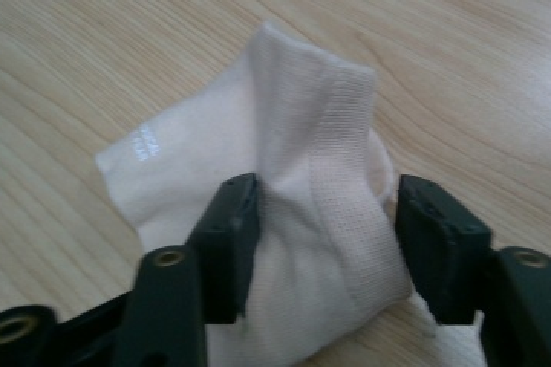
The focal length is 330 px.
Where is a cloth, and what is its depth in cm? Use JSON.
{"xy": [276, 123], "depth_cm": 8.3}
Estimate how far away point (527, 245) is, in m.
0.106
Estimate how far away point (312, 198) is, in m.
0.082
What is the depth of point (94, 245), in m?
0.112
